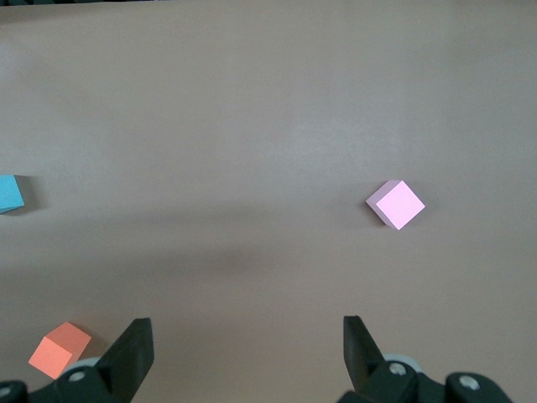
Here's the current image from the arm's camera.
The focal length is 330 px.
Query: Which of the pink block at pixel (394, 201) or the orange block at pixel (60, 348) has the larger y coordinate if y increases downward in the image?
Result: The orange block.
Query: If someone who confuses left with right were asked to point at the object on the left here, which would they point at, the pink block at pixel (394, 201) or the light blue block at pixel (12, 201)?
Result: The pink block.
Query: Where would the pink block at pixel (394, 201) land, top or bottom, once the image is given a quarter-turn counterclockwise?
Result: Top.
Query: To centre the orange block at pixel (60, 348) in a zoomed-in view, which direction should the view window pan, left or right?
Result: Left.
